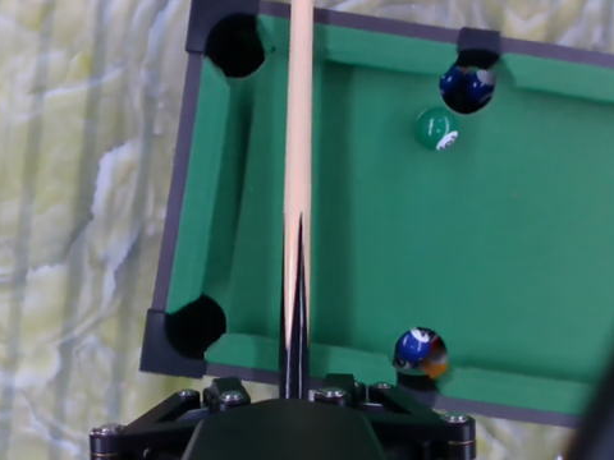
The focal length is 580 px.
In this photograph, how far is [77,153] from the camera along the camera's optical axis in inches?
16.48

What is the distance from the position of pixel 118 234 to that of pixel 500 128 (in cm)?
27.5

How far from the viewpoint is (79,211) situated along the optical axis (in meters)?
0.42

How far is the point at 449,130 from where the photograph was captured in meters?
0.35

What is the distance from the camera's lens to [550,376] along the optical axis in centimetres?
38.0

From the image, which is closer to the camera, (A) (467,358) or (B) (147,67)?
(A) (467,358)

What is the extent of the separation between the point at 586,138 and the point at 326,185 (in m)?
0.17

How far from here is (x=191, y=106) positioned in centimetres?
34.7

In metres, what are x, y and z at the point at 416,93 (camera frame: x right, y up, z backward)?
(0.069, 0.086, -0.368)

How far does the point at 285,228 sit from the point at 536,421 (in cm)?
19.9

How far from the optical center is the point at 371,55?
0.35 meters

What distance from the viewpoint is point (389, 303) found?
376mm

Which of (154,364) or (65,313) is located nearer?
(154,364)

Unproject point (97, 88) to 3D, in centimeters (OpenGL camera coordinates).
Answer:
(-15.2, 10.2, -41.7)

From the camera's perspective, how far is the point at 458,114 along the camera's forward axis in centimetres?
37.0

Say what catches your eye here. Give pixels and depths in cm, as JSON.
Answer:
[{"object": "dark pool ball", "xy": [420, 350], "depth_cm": 38.1}, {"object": "cue stick", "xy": [298, 128], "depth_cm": 33.9}]

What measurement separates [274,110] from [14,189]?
8.09 inches

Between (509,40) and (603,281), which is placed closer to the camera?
(509,40)
